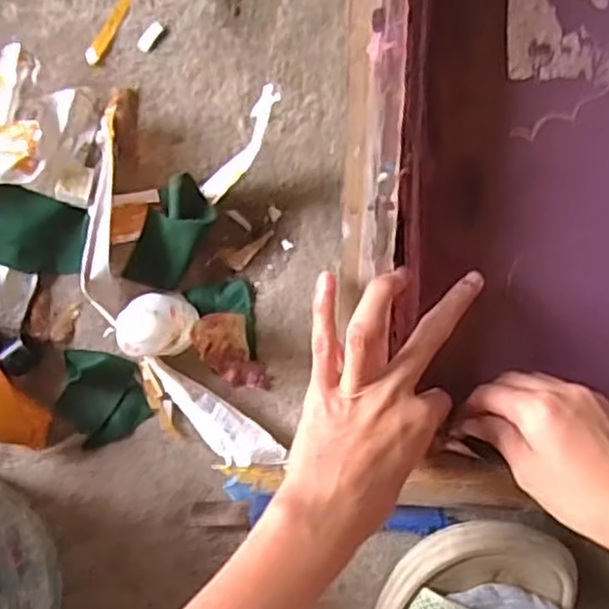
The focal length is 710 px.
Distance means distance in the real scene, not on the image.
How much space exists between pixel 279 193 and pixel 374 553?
25.0cm

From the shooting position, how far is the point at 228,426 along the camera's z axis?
0.458m

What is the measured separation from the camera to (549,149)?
1.312 feet

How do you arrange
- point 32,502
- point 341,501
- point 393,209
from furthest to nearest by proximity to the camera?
point 32,502
point 393,209
point 341,501

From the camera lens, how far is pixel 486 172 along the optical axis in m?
0.406

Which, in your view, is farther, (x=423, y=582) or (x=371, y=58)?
(x=423, y=582)

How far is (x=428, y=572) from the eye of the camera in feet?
1.395

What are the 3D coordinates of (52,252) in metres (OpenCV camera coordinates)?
(-0.179, -0.036, 0.494)

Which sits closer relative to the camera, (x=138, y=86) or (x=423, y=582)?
(x=423, y=582)

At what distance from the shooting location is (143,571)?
469mm

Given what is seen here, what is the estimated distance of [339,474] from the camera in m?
0.347

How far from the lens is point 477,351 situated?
430 millimetres

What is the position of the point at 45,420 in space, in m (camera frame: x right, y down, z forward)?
(-0.180, 0.081, 0.471)

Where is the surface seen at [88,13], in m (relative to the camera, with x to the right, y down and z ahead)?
(-0.152, -0.201, 0.503)

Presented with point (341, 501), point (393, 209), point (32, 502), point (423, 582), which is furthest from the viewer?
point (32, 502)

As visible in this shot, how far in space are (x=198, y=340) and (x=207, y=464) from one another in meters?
0.088

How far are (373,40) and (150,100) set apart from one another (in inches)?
7.77

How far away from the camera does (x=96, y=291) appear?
45.3 centimetres

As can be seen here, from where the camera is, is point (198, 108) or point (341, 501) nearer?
point (341, 501)

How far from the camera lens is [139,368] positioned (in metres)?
0.476

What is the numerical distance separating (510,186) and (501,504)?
184 millimetres

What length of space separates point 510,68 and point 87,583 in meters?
0.418

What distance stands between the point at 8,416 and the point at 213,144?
230mm
